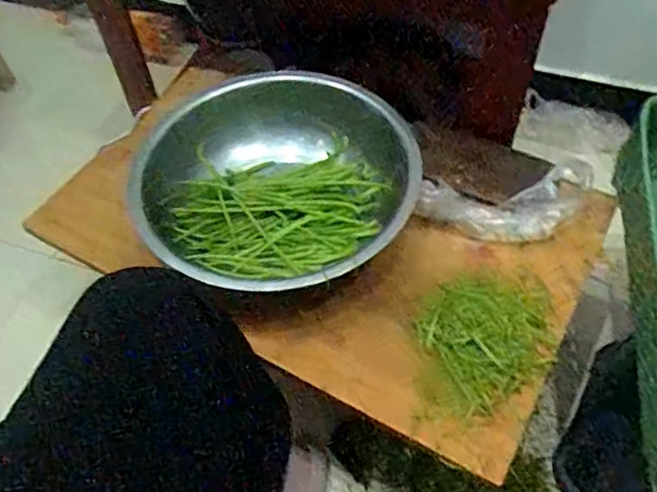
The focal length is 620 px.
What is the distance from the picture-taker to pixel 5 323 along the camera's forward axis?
1095mm

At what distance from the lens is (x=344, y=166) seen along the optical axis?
79.8 centimetres

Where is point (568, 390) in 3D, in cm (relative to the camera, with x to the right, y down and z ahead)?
(34.8, 21.0, 90.0)

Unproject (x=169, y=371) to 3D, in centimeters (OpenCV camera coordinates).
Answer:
(-16.2, 12.8, 63.1)

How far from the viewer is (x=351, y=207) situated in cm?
76.3

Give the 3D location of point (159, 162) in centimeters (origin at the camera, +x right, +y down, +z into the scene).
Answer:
(-20.9, -10.4, 76.9)

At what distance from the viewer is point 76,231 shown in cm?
81.0

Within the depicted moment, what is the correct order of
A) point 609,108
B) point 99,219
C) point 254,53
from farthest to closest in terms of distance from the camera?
point 254,53 > point 609,108 > point 99,219

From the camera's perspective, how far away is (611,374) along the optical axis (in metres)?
0.854

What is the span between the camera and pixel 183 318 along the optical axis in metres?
0.625

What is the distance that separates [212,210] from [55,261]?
48.0 cm

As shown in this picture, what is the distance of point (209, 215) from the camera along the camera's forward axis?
29.56 inches

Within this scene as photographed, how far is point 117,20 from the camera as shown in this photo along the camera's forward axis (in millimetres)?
1230

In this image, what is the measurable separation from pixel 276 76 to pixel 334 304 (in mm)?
304

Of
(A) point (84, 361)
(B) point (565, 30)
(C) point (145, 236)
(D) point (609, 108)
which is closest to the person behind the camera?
(A) point (84, 361)

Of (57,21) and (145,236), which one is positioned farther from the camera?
(57,21)

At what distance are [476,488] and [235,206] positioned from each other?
0.485m

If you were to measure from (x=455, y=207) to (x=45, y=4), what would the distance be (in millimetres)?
1038

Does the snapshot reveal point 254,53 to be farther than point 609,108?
Yes

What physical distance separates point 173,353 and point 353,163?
33.1 cm

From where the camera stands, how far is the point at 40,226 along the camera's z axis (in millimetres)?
811

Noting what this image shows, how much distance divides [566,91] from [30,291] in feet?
3.384
